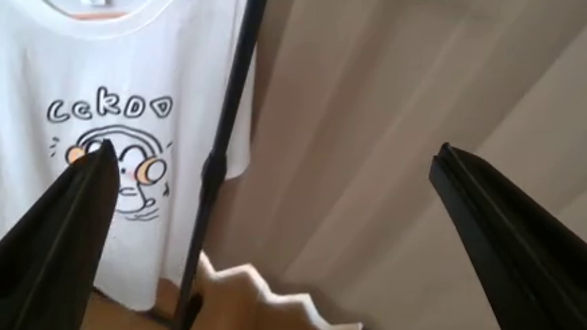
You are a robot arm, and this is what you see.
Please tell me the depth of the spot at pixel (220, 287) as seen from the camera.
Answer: approx. 129.0 centimeters
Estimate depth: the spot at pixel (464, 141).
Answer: approx. 76.8 centimeters
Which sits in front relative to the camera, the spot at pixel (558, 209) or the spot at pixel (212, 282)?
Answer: the spot at pixel (558, 209)
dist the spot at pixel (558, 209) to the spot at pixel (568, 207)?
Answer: approx. 1.7 centimeters
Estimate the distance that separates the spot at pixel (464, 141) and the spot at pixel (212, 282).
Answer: approx. 84.7 centimeters
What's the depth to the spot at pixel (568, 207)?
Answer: approx. 77.5 centimeters
